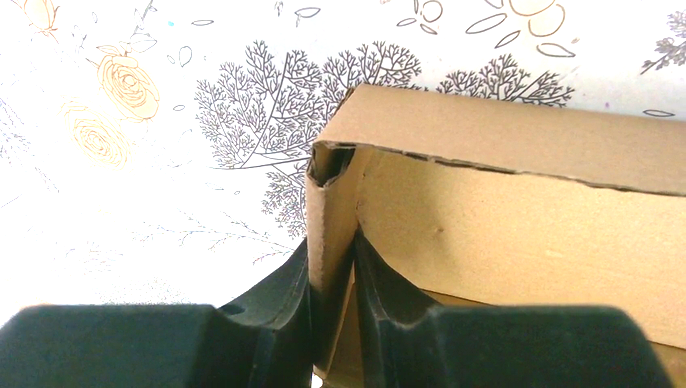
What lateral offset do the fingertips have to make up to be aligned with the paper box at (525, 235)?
6.7 centimetres to the right
